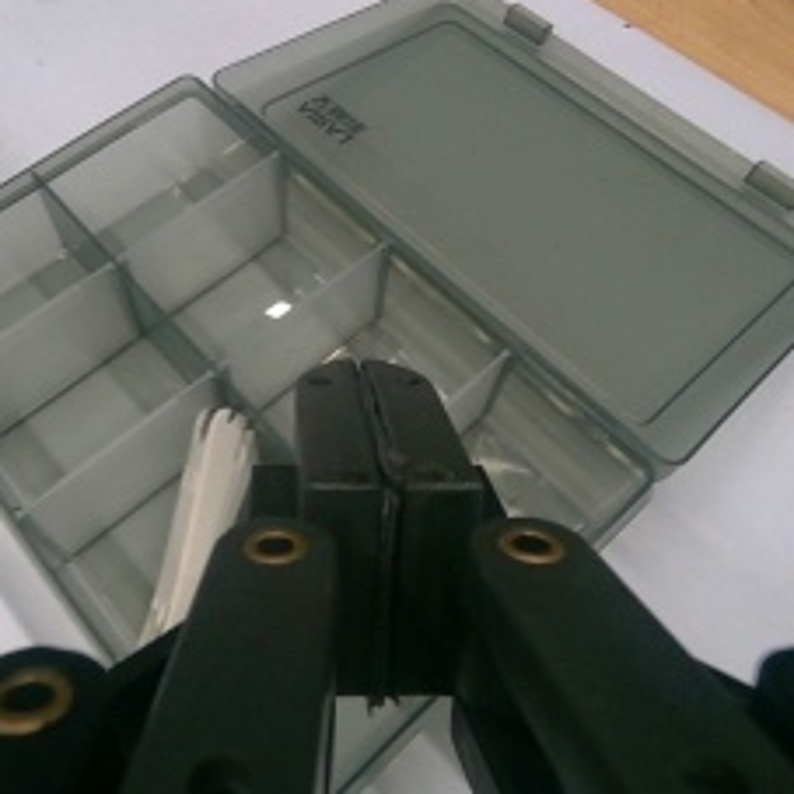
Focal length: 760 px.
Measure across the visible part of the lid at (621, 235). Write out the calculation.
Real size ≈ 21.1 cm
Edge pixels: (358, 16), (775, 363)
Apparent size = √((775 - 358)² + (363 - 16)²) = 542 px
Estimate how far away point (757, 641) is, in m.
0.209
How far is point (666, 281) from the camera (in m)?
0.262
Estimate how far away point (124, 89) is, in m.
0.317
